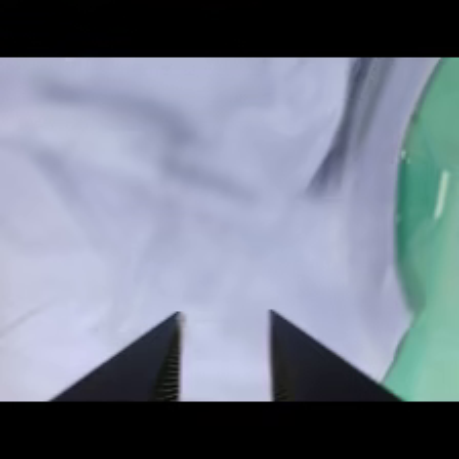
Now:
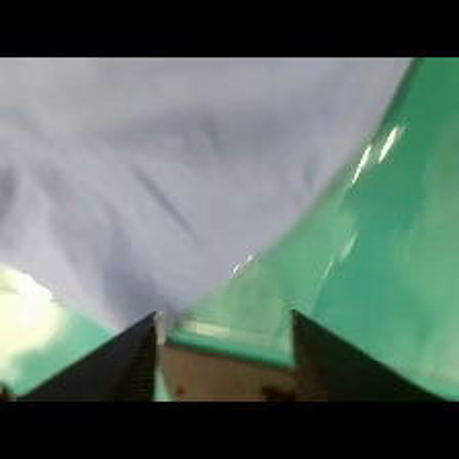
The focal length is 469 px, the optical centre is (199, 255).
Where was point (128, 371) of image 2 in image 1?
on the gripper
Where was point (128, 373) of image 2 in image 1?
on the gripper
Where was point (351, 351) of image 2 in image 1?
on the gripper
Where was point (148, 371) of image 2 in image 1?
on the gripper
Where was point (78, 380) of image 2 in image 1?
on the gripper
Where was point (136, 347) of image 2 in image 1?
on the gripper
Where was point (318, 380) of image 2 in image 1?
on the gripper
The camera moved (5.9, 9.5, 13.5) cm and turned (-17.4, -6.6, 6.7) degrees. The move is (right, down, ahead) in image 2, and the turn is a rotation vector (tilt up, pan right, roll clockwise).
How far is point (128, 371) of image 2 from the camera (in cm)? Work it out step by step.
In image 1: it moves with the camera, so can't triangulate
Depth by eye ≈ 12.4 cm
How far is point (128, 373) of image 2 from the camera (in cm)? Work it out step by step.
In image 1: it moves with the camera, so can't triangulate
Depth by eye ≈ 12.5 cm
